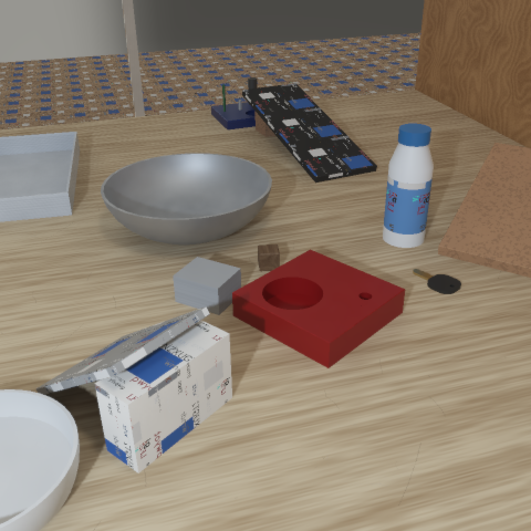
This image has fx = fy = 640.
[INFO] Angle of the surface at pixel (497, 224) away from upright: 74°
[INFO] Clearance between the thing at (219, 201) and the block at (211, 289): 3.3 centimetres
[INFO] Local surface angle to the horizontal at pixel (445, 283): 1°
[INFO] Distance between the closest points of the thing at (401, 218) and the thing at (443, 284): 4.7 centimetres
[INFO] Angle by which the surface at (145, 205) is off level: 36°
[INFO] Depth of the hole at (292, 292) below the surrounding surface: 1.6 centimetres
